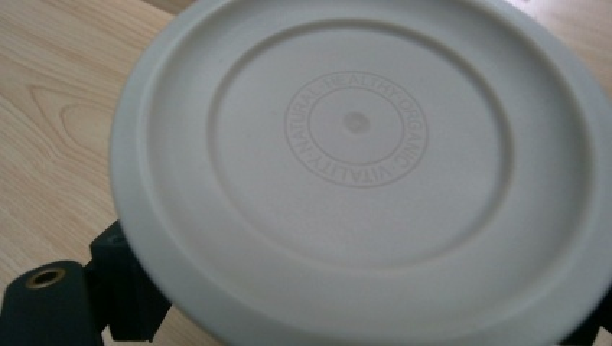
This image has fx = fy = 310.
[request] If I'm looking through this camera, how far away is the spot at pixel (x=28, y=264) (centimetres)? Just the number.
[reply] 13.0
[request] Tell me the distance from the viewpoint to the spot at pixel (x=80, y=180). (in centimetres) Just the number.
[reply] 14.9
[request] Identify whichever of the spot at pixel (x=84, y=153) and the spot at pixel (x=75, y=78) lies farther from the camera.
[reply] spot at pixel (x=75, y=78)
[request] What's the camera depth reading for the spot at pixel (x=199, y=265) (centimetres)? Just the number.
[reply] 6.1
